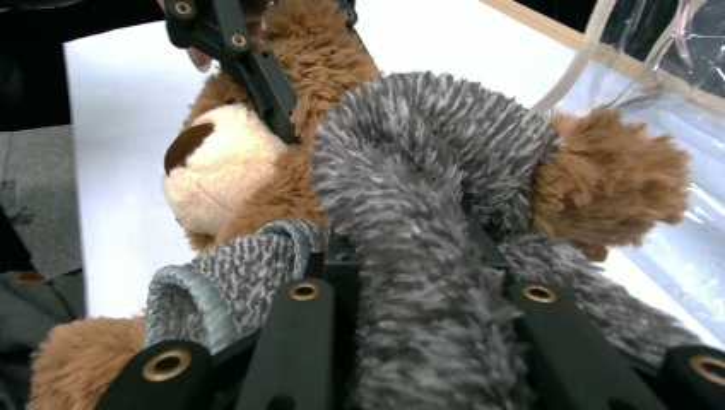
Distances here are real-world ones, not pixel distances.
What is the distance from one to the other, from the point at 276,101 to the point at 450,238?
0.346ft

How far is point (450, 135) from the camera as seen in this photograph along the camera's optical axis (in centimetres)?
9.2

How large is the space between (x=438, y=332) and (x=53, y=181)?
62.46 inches

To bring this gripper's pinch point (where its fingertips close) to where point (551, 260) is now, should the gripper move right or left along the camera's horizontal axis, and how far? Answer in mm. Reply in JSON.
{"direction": "right", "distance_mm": 40}

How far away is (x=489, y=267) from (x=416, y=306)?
26mm

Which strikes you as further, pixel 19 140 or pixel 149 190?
pixel 19 140

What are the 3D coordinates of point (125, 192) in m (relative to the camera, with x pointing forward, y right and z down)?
(0.272, -0.174, -0.009)

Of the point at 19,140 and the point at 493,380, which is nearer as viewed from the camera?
the point at 493,380

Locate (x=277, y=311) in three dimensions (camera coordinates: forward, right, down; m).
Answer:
(0.066, -0.015, 0.019)

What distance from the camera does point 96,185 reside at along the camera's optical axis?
0.28m

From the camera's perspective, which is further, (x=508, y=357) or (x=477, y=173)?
(x=477, y=173)

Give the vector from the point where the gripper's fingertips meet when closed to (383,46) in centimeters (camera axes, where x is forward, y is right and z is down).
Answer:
(31.1, 1.6, -18.7)

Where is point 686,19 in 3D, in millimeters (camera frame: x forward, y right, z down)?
(309, 270, -155)

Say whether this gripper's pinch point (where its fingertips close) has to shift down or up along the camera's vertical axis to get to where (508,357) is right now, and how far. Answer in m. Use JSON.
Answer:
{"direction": "down", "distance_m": 0.019}

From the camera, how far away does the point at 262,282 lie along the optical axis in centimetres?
9.7

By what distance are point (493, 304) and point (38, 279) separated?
17.02 inches

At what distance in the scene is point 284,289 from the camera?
0.07m

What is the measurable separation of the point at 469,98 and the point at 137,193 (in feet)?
0.86

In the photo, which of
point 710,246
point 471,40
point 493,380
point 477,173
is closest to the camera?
point 493,380

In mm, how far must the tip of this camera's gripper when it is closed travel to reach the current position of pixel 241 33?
102

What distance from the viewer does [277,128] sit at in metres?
0.16

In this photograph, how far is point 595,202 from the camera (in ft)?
0.34

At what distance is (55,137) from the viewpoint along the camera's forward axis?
4.594 feet

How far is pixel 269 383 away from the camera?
0.05 meters

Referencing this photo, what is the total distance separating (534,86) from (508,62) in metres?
0.05

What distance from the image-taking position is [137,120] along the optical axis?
33.0cm

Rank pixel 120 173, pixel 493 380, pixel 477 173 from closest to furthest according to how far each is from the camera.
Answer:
pixel 493 380 < pixel 477 173 < pixel 120 173
